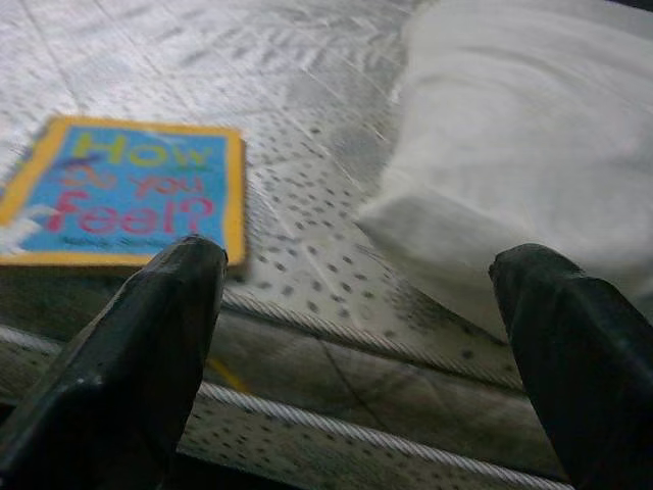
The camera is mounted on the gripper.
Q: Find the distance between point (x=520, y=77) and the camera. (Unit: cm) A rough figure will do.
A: around 30 cm
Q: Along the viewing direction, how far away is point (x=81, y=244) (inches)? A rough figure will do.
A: around 11 in
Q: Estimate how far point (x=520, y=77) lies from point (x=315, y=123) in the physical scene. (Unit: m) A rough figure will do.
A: around 0.24 m
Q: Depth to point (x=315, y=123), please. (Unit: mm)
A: around 484 mm
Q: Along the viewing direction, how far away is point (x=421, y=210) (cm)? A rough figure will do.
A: around 22 cm
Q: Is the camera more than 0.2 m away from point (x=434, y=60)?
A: yes
